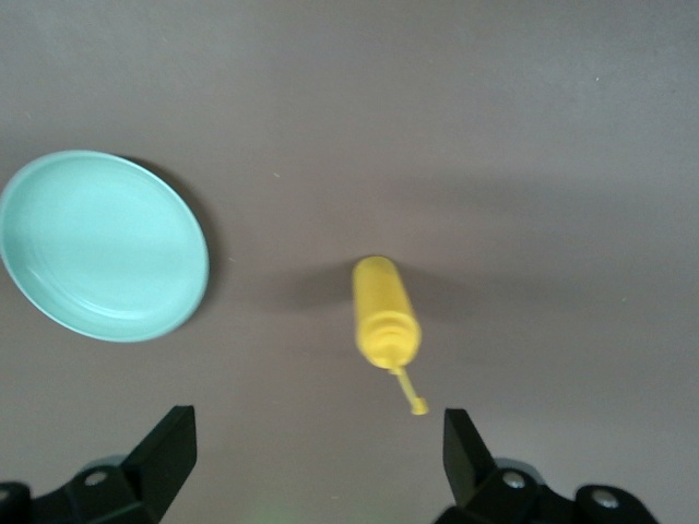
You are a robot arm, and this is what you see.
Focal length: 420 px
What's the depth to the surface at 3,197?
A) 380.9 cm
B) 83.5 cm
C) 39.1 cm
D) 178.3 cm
C
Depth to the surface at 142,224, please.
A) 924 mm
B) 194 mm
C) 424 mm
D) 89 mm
C
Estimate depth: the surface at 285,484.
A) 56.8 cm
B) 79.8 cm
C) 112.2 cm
A
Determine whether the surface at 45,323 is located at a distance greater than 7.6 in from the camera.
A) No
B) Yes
B
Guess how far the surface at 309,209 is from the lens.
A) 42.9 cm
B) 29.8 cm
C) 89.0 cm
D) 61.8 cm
A
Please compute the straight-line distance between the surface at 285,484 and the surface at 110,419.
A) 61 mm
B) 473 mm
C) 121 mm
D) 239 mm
D
